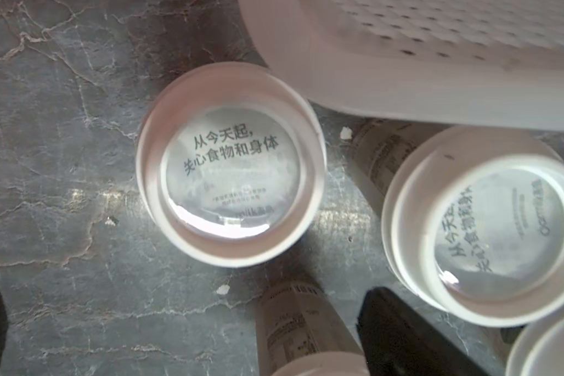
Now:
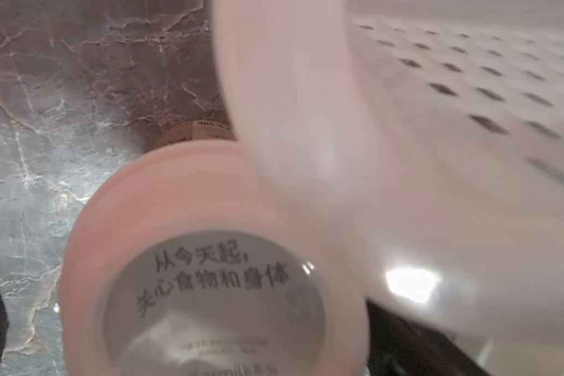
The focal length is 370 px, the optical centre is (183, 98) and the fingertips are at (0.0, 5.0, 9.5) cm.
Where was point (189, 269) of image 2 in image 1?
[215, 146]
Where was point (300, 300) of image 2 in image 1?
[285, 158]
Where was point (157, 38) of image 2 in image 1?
[183, 11]
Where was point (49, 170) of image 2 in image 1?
[103, 113]
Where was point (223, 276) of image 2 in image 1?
[237, 148]
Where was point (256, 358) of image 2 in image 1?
[259, 201]
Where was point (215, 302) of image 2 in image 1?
[232, 166]
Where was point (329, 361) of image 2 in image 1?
[303, 193]
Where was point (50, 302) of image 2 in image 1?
[104, 217]
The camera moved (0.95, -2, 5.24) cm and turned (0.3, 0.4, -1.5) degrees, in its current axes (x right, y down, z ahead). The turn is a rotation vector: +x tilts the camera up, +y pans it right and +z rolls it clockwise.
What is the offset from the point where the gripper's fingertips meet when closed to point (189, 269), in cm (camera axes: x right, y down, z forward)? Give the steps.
Same point in image 1: (215, 146)
Lens distortion: small
Corrected for the turn = (215, 146) rotated by (-0.3, -0.4, 1.5) degrees = (211, 149)
Parallax in y = 149 − 269 = -120 px
Pixels from centre = 149 − 98 = 51 px
Depth = (focal length × move down − pixels from centre × move ahead) ÷ parallax = (370 × (-2) − 51 × 5.24) ÷ (-120) = (-740 − 267.24) ÷ (-120) = -1007.24 ÷ (-120) = 8.4 cm
Right of the camera ≈ 0.1 cm
Down from the camera ≈ 3.6 cm
From the fingertips = (right, down, depth) − fingertips = (0.1, 3.6, 8.4) − (0.0, 5.0, 9.5) = (0.1, -1.4, -1.1) cm
Would the fingertips close on that exact spot? maybe
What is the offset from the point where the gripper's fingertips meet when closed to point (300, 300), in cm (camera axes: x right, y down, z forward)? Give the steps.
Same point in image 1: (285, 158)
Lens distortion: small
Corrected for the turn = (285, 158) rotated by (-0.3, -0.4, 1.5) degrees = (281, 162)
Parallax in y = 162 − 300 = -138 px
Pixels from centre = 162 − 98 = 64 px
Depth = (focal length × move down − pixels from centre × move ahead) ÷ parallax = (370 × (-2) − 64 × 5.24) ÷ (-138) = (-740 − 335.36) ÷ (-138) = -1075.36 ÷ (-138) = 7.8 cm
Right of the camera ≈ 2.5 cm
Down from the camera ≈ 4.0 cm
From the fingertips = (right, down, depth) − fingertips = (2.5, 4.0, 7.8) − (0.0, 5.0, 9.5) = (2.5, -1.0, -1.7) cm
Would the fingertips close on that exact spot? maybe
